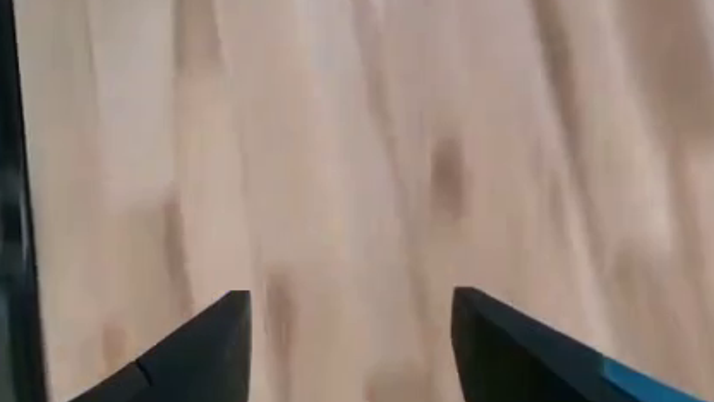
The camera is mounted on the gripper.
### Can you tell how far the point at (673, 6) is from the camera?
0.329 m

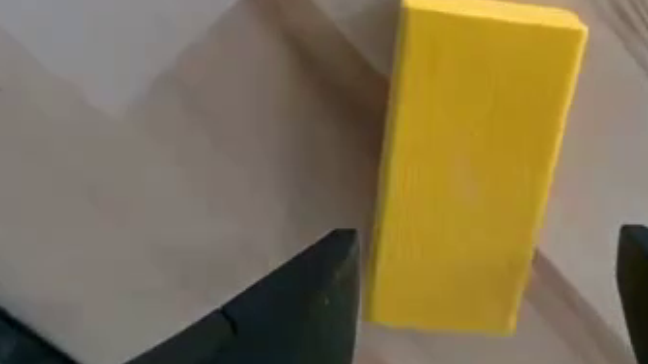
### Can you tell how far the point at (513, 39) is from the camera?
0.091 m

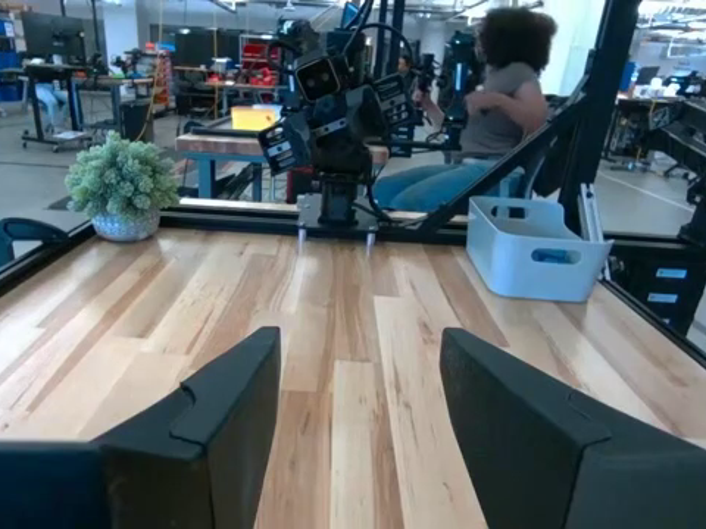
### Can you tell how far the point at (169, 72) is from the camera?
4.522 m

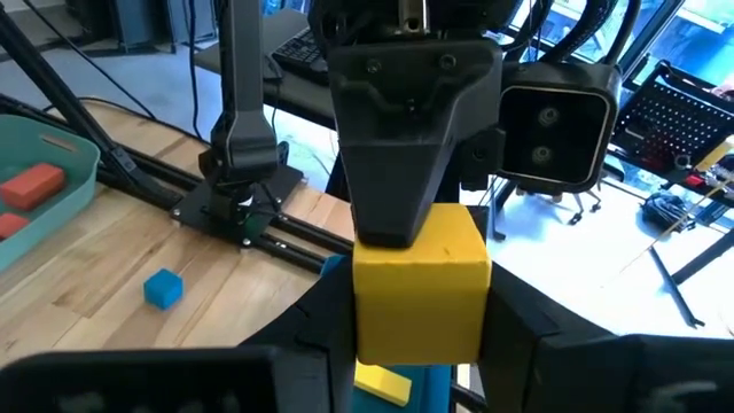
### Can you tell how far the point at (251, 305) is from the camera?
0.480 m

